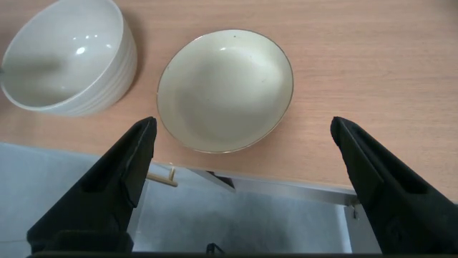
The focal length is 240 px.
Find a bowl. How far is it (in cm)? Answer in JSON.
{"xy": [225, 89], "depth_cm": 28.8}
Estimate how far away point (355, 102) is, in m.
0.25
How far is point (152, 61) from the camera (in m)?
0.34
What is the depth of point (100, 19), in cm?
32.5
